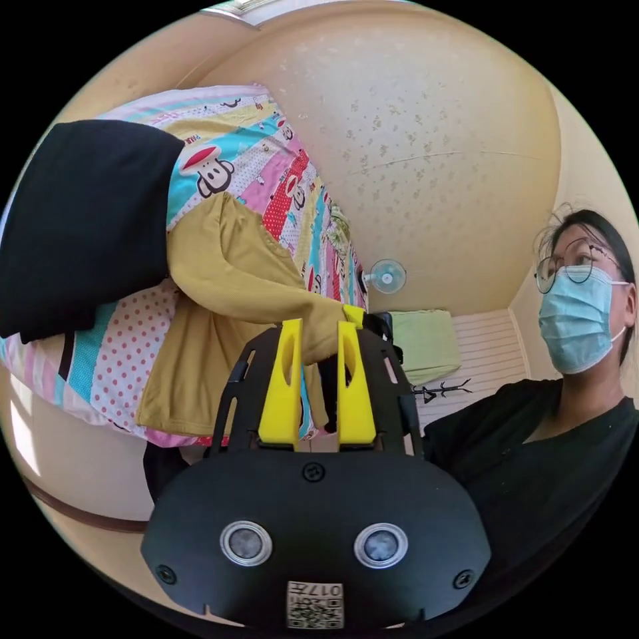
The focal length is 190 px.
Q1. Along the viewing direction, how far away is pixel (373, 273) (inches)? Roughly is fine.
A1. The depth of pixel (373, 273) is 65 inches.

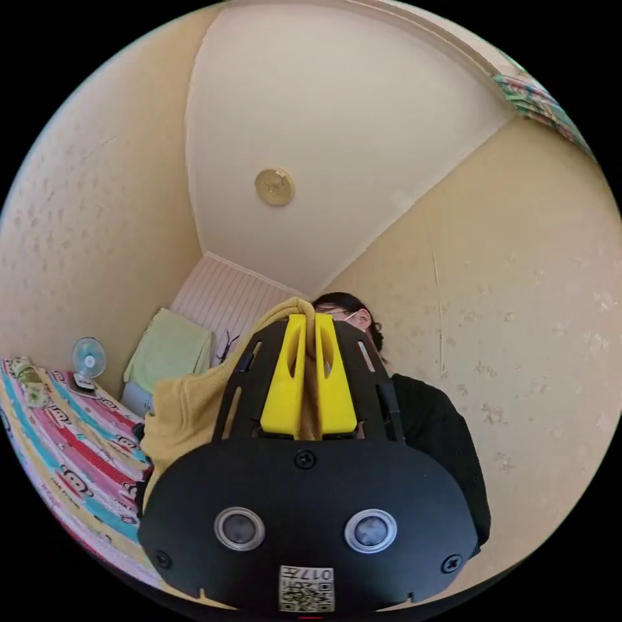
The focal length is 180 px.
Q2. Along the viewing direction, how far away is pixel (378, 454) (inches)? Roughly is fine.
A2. The depth of pixel (378, 454) is 2 inches.

